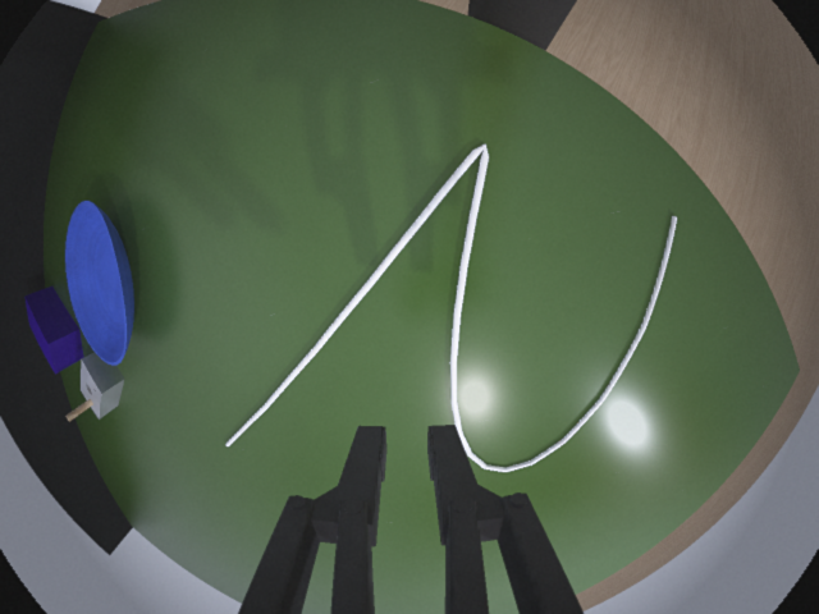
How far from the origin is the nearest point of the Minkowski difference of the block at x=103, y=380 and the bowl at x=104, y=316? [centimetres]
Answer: 4
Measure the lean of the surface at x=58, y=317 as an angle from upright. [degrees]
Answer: 0
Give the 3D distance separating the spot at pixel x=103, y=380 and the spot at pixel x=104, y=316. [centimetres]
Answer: 8
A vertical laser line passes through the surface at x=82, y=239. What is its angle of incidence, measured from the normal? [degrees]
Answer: 43
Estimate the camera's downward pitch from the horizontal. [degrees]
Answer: 72
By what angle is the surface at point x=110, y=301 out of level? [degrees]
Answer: 2
